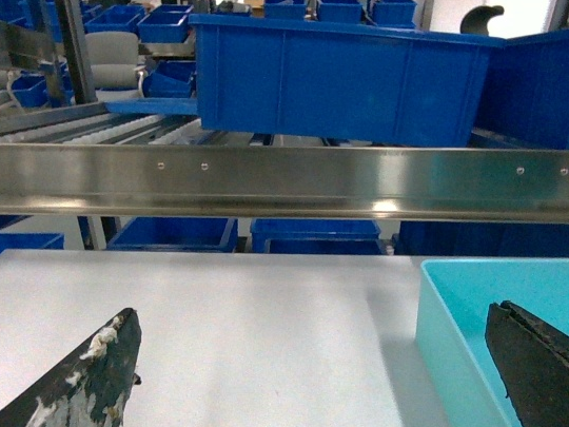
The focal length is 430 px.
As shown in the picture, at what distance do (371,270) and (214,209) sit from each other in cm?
24.0

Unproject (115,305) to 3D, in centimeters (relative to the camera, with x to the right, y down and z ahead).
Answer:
(-21.8, 11.8, 54.3)

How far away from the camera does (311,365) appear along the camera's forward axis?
0.452m

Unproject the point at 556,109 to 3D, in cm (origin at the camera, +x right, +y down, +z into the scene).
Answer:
(37.7, -14.5, 59.6)

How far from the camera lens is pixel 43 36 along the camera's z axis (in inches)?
47.32

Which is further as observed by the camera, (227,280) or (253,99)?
(253,99)

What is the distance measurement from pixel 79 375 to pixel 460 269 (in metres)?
0.442

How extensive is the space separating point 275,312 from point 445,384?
21.5cm

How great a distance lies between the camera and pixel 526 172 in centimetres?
55.0

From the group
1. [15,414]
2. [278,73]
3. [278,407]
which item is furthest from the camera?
[278,73]

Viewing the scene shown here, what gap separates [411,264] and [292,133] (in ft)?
0.911

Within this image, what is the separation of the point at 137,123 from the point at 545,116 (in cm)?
84.7

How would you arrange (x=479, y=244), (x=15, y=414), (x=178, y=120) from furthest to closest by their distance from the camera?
(x=178, y=120)
(x=479, y=244)
(x=15, y=414)

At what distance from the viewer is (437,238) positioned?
98.5cm

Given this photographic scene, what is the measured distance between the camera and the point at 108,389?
82 mm

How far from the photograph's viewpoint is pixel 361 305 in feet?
1.786

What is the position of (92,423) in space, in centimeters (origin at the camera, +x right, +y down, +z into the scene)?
(-3.6, 3.9, 7.7)

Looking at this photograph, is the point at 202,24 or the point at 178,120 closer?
the point at 202,24

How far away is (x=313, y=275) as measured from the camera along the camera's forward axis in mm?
602

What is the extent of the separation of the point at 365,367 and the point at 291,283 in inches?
6.75

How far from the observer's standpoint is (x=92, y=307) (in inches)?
21.28

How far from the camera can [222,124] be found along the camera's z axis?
693 millimetres
